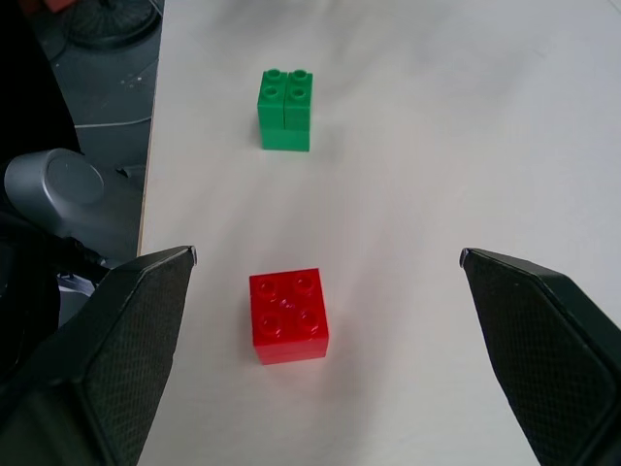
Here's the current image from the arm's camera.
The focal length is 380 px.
- What would you say the width of the red cube @ (287, 310) is?
- My estimate is 30 mm.
- I want to know how far the red cube @ (287, 310) is from the camera.
- 157 mm from the camera.
